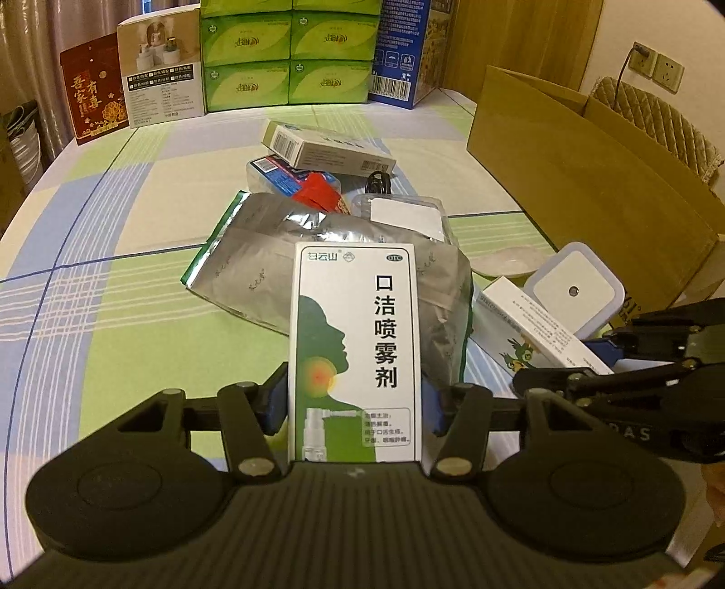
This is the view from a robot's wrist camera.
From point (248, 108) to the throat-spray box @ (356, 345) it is 49.2 cm.
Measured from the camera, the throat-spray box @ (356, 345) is 12.5 cm away.
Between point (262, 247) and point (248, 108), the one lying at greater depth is point (248, 108).
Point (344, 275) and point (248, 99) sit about 46.2 cm from each other.
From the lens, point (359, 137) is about 41.2 cm away.
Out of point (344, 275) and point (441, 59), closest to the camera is point (344, 275).
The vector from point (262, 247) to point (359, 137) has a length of 28.3 cm.
